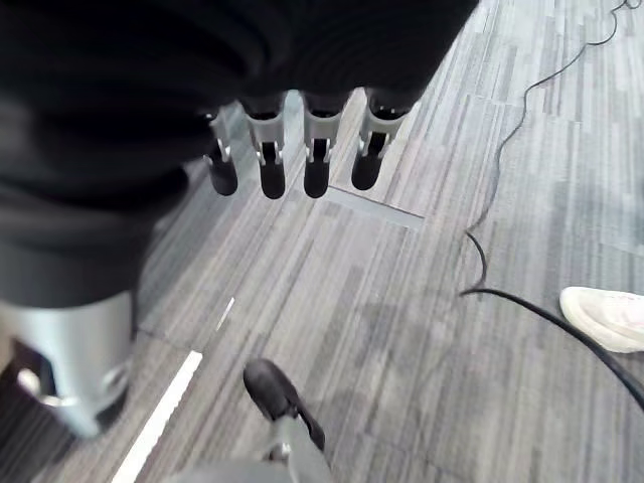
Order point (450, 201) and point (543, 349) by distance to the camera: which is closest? Point (543, 349)
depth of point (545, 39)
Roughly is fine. 0.97 m
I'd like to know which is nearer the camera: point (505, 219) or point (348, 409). Point (348, 409)
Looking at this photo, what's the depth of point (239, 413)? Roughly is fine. 0.55 m
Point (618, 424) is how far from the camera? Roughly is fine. 0.52 m
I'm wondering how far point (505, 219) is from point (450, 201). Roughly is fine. 0.12 m
